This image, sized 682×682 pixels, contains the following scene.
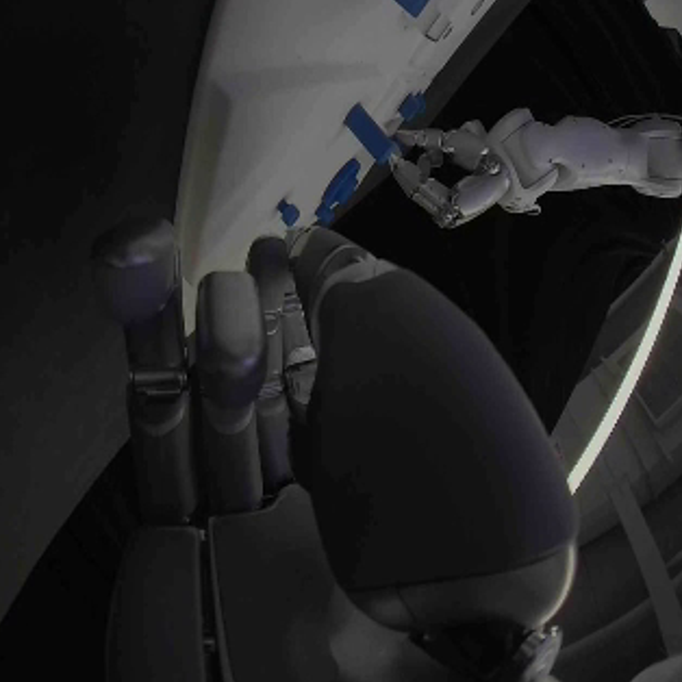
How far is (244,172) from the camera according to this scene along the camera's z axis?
12.1cm

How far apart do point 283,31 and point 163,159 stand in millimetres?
62

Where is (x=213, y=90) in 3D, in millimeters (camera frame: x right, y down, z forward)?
(-46, -69, 82)

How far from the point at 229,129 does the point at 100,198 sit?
0.051m

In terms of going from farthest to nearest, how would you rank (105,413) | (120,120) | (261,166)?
(105,413) → (261,166) → (120,120)

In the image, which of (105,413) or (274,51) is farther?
(105,413)

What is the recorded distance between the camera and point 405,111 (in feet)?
0.916

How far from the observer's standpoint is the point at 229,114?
84 millimetres

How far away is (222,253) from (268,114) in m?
0.081

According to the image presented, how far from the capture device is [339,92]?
0.139 meters

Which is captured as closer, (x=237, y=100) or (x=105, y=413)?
(x=237, y=100)

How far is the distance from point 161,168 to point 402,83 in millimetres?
243

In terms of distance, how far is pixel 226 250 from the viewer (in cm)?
16.9

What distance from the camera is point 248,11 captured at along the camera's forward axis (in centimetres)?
6.6

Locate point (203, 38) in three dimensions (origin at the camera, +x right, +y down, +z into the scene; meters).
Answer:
(-0.046, -0.077, 0.069)

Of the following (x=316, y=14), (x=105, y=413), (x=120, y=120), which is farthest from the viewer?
(x=105, y=413)

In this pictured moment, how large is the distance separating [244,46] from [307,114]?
0.188 feet

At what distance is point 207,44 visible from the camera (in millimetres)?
70

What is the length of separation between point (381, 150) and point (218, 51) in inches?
4.99

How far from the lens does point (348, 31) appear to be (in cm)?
11.5

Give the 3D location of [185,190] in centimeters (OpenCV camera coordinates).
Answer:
(-7.0, -5.3, 11.4)

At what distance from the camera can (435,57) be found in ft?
0.824
